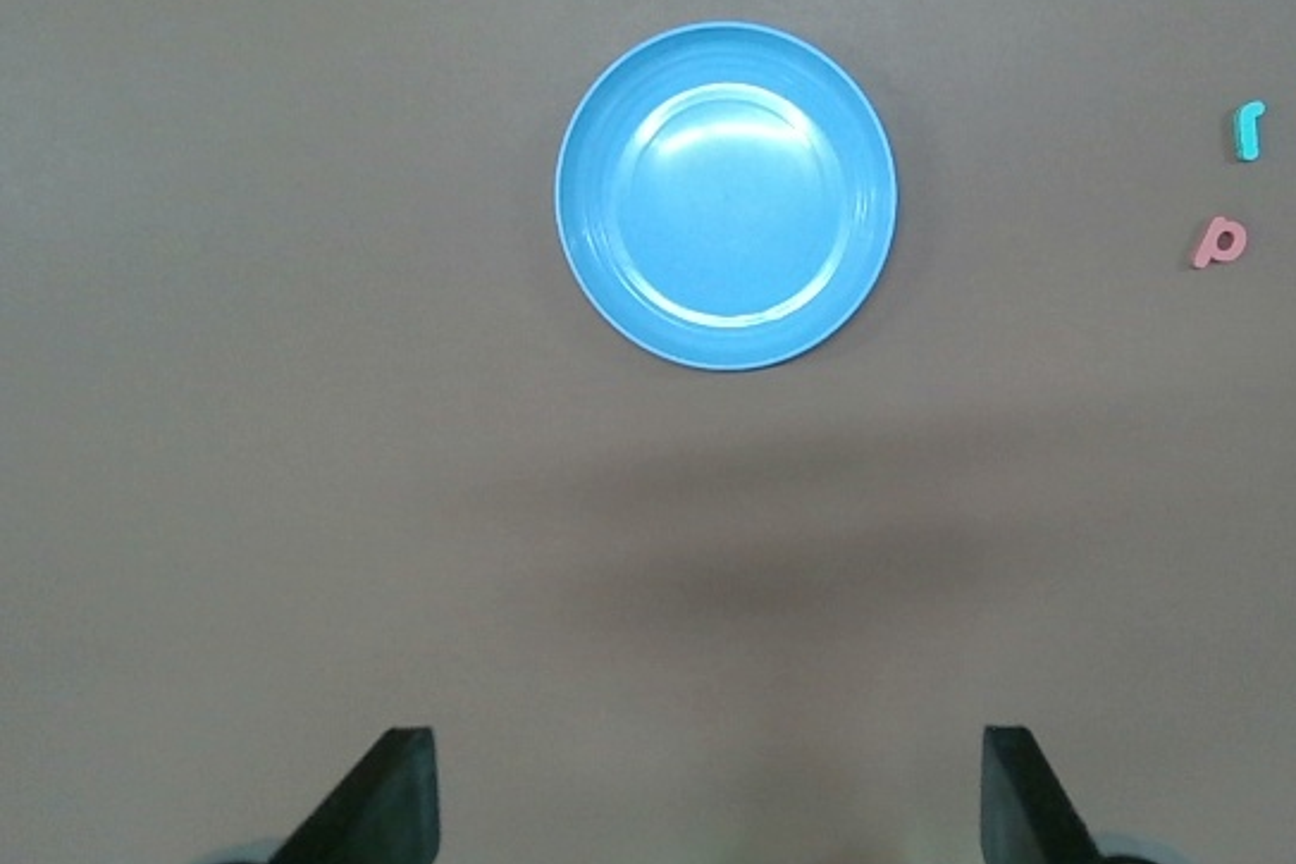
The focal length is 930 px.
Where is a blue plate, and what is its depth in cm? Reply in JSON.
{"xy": [724, 165], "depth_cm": 55.0}
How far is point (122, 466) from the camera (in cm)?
60.3
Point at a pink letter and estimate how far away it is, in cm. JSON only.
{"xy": [1223, 244], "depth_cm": 55.9}
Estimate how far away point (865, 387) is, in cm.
58.2
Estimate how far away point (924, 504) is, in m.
0.597
